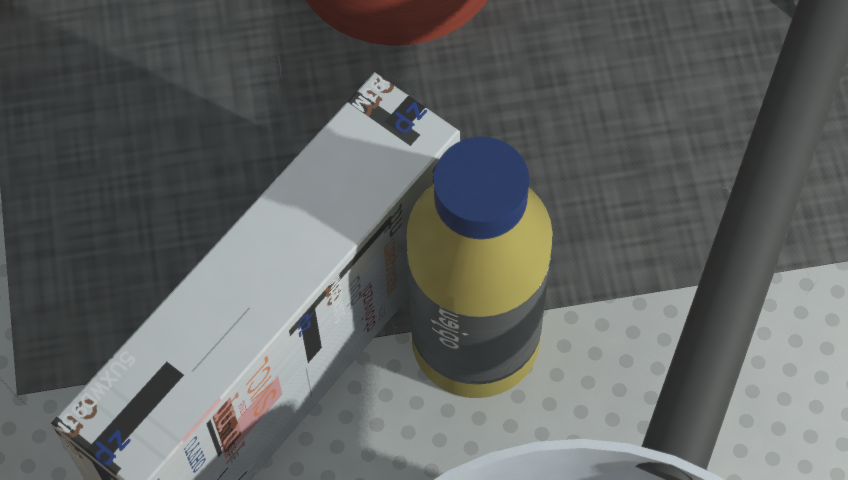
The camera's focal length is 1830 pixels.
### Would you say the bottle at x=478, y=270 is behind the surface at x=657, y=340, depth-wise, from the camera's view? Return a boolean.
False

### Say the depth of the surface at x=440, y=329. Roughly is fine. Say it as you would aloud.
Sixty-three centimetres

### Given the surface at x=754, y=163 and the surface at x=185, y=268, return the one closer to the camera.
The surface at x=754, y=163

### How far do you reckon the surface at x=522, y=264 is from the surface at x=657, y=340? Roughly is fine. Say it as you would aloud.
Twelve centimetres

